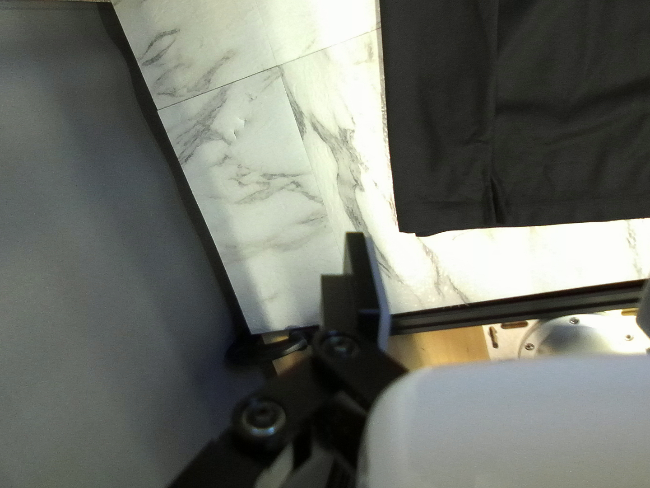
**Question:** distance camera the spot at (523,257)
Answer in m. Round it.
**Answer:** I'd say 0.53 metres.

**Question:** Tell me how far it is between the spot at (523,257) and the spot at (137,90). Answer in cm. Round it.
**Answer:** My estimate is 46 centimetres.

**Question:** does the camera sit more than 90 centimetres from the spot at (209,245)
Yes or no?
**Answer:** no

